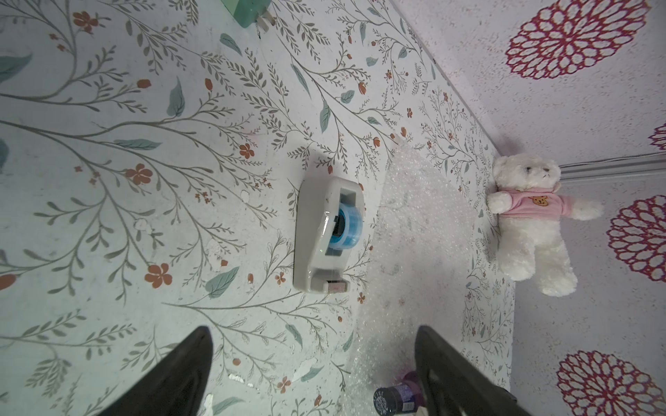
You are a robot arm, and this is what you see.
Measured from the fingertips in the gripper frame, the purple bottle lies 10cm right, 24cm down and 9cm forward.
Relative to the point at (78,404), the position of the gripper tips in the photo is higher.
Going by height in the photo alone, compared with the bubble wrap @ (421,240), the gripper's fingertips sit lower.
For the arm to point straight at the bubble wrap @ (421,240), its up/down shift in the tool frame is 13cm down.
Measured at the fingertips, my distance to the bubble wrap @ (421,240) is 33cm.
